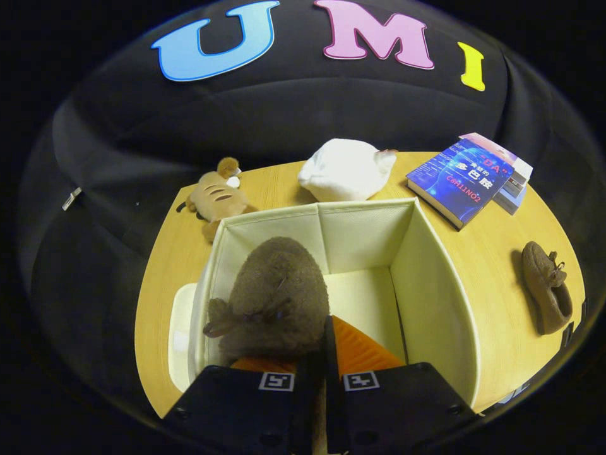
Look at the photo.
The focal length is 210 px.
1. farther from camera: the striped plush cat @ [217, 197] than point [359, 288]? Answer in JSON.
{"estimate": true}
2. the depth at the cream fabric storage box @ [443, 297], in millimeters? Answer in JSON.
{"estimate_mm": 131}
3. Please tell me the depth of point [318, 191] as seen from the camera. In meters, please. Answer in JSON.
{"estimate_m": 0.359}
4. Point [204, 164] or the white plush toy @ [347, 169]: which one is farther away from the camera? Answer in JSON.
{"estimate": "point [204, 164]"}
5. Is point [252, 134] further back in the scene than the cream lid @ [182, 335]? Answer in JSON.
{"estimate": true}
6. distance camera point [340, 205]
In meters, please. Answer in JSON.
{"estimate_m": 0.192}
